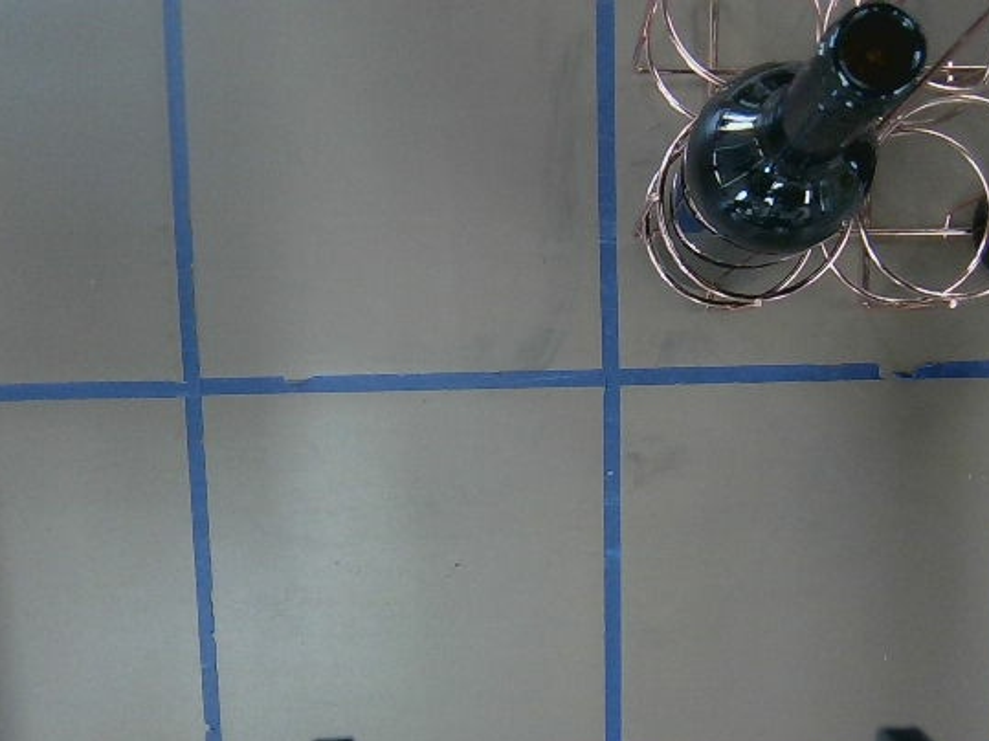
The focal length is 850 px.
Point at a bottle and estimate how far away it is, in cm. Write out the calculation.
Pixel: (782, 147)
Edges: (721, 90), (874, 161)
Span in the image = sqrt((874 - 721)^2 + (161 - 90)^2) = 169 px
Real span ≈ 6.2 cm
Depth = focal length * real span / span in the image = 850 * 6.2 / 169 = 31.2 cm
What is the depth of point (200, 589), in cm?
50.7
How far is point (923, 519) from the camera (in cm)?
49.2
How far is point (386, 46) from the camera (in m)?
0.470
